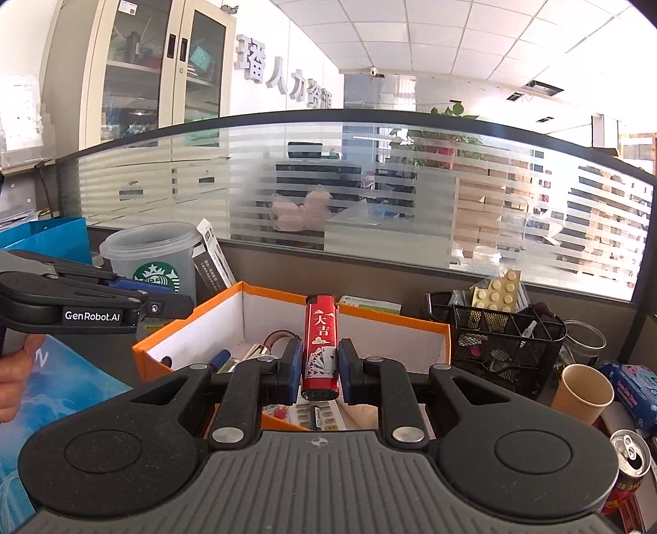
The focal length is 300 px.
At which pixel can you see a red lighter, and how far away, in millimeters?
(320, 337), 144 millimeters

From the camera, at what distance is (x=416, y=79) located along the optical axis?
4.115 m

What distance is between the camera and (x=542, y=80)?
9.152 ft

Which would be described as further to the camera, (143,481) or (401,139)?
(401,139)

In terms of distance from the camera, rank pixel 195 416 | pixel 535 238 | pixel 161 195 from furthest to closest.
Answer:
pixel 161 195
pixel 535 238
pixel 195 416

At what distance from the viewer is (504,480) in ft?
0.123

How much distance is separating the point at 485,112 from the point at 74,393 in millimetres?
5758

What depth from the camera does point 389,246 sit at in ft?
1.480

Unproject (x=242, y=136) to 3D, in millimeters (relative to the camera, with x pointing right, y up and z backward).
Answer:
(-123, 228, -469)

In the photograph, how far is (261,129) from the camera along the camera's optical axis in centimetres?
45.4

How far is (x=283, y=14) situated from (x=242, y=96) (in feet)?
4.225

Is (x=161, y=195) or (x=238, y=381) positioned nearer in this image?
(x=238, y=381)

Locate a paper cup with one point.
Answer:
(583, 394)

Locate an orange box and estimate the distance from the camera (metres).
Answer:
[390, 318], 0.358 metres

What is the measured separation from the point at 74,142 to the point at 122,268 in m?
0.690

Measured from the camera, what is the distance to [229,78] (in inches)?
51.44

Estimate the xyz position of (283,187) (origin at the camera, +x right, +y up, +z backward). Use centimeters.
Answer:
(-5.2, 13.6, -47.7)

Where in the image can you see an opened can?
(628,464)

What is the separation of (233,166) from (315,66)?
3720 mm

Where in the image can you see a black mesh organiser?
(505, 337)

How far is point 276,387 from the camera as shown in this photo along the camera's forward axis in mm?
90

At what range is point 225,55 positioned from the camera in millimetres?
1222
